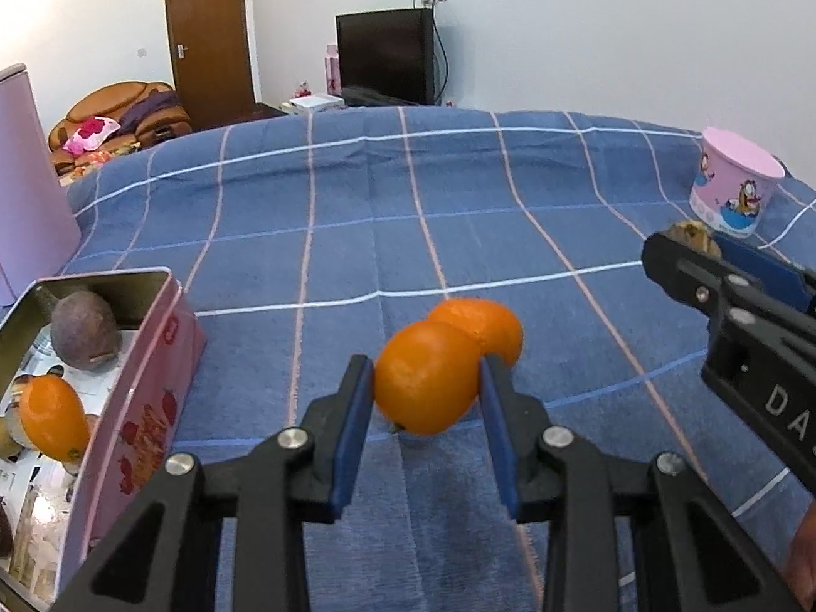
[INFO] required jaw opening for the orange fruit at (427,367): 0.033 metres.
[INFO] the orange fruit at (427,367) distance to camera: 0.114 metres.
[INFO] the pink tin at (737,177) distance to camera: 0.264 metres.
